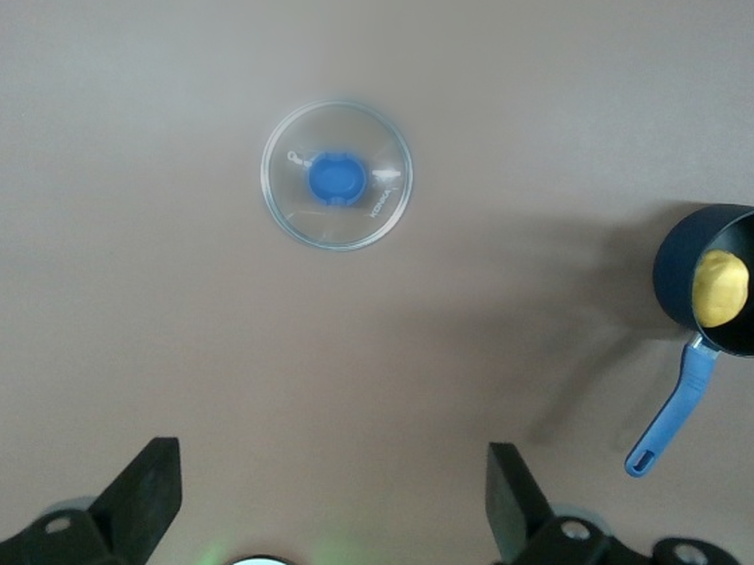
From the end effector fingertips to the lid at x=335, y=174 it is 0.42 m.
